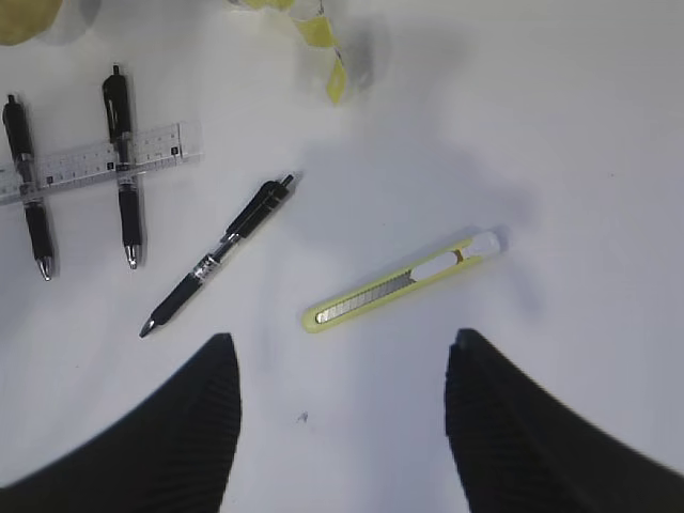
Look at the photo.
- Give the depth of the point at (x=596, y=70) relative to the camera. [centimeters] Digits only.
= 30.1
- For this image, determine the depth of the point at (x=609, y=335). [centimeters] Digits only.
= 28.5
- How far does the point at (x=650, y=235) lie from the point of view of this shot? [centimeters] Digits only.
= 28.5
